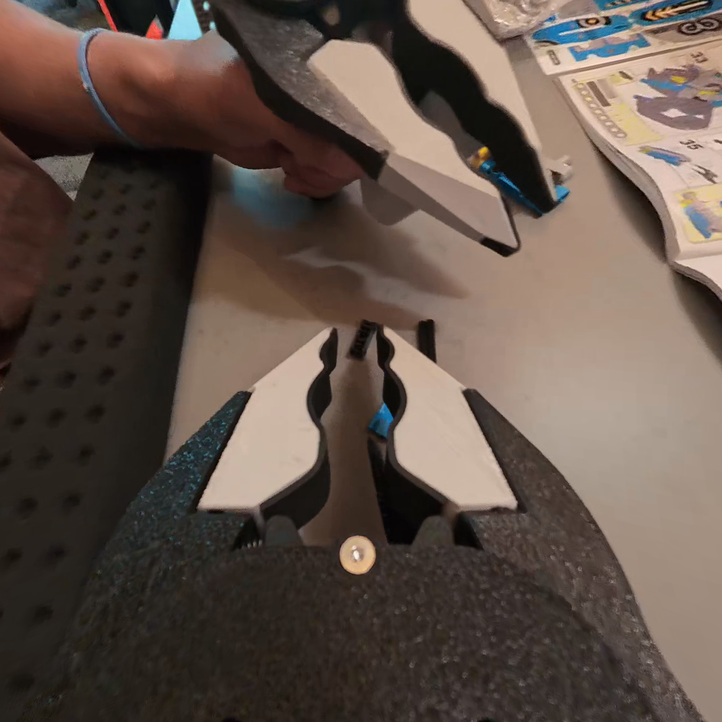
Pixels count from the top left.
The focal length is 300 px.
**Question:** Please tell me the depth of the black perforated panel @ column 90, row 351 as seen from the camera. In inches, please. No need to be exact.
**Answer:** 7 inches, roughly.

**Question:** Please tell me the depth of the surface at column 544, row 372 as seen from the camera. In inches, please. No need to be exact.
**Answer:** 6 inches, roughly.

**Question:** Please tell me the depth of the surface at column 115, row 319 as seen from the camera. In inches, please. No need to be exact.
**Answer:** 7 inches, roughly.

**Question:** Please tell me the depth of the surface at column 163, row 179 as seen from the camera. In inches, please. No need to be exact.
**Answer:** 9 inches, roughly.

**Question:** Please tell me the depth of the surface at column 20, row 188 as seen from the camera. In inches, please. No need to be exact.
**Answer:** 8 inches, roughly.

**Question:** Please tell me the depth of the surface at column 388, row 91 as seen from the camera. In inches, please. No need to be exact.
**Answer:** 4 inches, roughly.

